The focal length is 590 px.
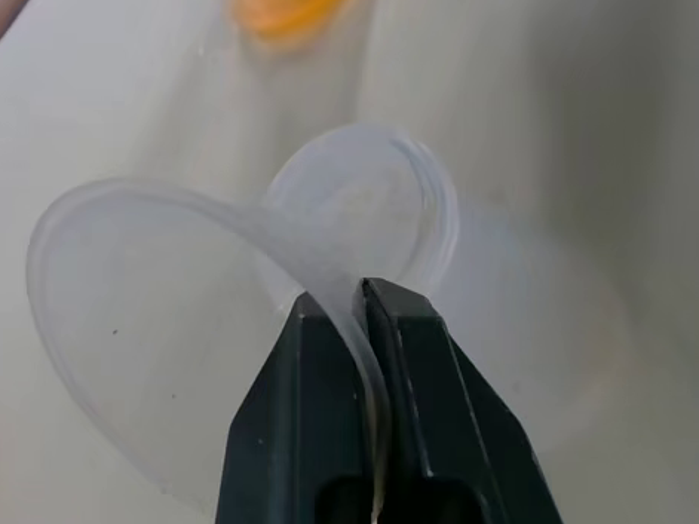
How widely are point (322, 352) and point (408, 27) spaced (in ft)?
0.904

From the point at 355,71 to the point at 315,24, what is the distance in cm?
5.4

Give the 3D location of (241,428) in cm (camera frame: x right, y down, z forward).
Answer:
(-1.2, 1.8, 6.4)

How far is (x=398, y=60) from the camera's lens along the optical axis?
30.3cm

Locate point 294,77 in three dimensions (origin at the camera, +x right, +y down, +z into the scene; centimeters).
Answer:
(-3.2, -10.7, 33.8)

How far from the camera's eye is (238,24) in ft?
1.251

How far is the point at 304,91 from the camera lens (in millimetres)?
329

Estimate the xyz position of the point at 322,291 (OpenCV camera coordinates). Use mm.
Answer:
(-4, 4, 80)

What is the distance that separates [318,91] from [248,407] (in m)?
0.282

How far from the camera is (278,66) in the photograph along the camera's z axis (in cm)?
34.8

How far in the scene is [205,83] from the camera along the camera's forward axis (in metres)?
0.377

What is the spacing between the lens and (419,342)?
71 millimetres

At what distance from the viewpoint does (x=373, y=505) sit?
0.062 m

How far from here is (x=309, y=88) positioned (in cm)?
32.8

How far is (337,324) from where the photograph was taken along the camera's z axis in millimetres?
74

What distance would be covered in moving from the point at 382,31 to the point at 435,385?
0.286 metres
